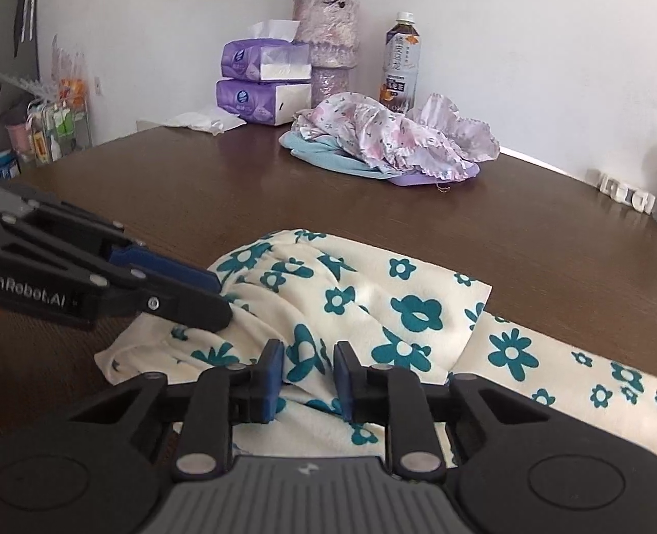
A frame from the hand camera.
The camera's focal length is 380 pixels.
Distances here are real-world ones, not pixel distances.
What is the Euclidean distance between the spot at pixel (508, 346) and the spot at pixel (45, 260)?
Approx. 21.5cm.
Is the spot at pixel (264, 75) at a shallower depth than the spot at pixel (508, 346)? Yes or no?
No.
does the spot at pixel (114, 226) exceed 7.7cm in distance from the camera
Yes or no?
Yes.
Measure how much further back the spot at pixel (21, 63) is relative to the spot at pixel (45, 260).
Approx. 155.3cm.
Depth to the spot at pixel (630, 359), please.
Approx. 20.2cm.
